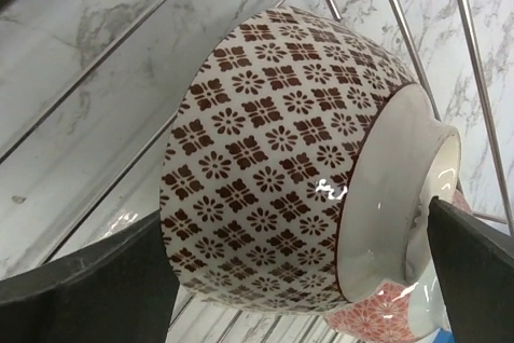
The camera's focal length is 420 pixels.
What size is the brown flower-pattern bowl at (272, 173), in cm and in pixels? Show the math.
Physical size ≈ 8.5 cm
Opposite edges: (294, 313), (338, 23)
Size in the image = sqrt((338 - 294)^2 + (313 - 23)^2) = 293 px
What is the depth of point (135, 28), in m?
0.150
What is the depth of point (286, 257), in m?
0.103
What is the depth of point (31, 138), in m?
0.137
